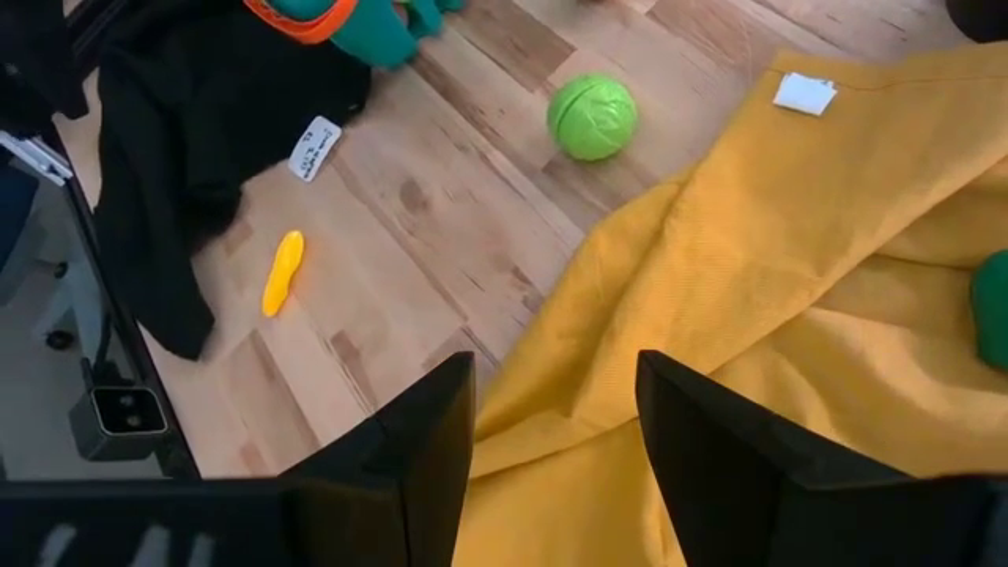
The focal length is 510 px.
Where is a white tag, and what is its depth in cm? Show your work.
Pixel: (323, 133)
Endpoints: (296, 174), (329, 122)
Size in pixels = √((329 − 296)² + (174 − 122)²) = 62 px
Real size ≈ 4.9 cm
Distance = focal length × real size / size in pixels = 510 × 4.9 / 62 = 40.3 cm
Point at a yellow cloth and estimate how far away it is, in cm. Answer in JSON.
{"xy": [778, 270], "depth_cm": 25.1}
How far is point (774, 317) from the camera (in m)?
0.25
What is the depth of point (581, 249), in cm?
28.9
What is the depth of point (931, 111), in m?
0.24
